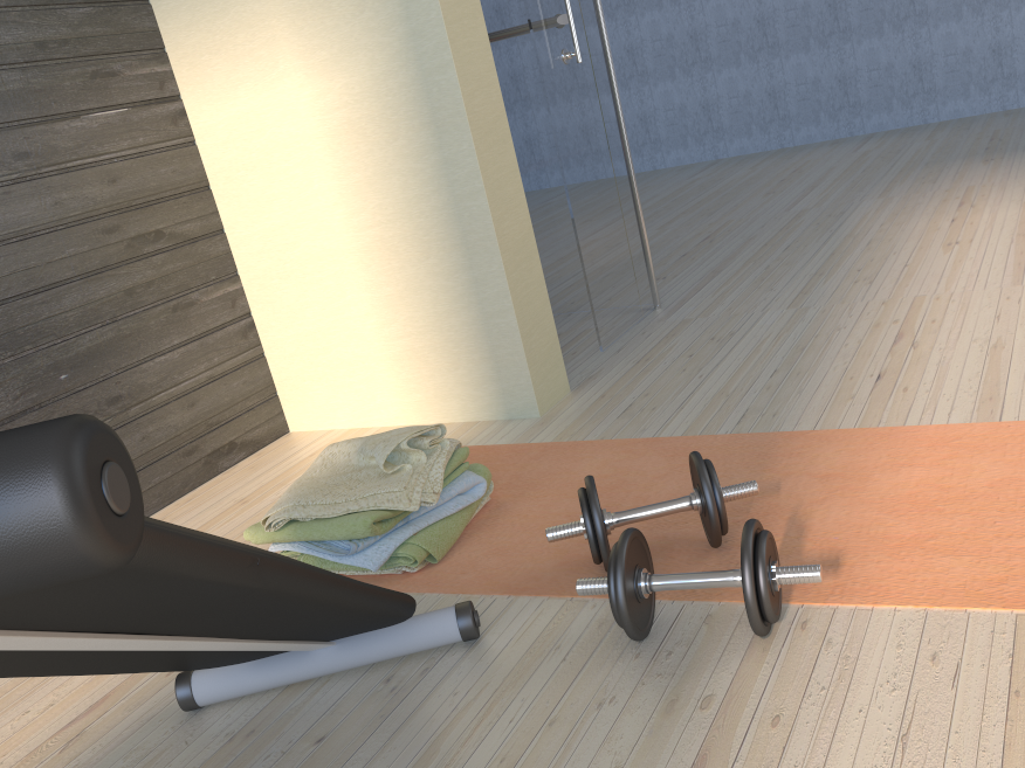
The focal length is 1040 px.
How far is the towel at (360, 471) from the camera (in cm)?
218.2
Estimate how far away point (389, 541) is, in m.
2.218
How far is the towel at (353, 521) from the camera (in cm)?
219.3
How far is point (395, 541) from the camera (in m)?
2.176
